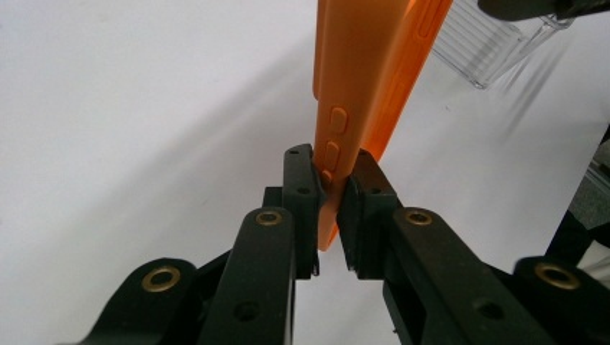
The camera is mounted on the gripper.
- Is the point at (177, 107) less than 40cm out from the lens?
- Yes
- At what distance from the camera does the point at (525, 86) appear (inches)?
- 11in
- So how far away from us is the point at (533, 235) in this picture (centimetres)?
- 23cm
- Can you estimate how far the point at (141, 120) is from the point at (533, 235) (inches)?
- 12in
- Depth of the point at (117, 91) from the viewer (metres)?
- 0.21m
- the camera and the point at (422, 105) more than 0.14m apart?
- Yes
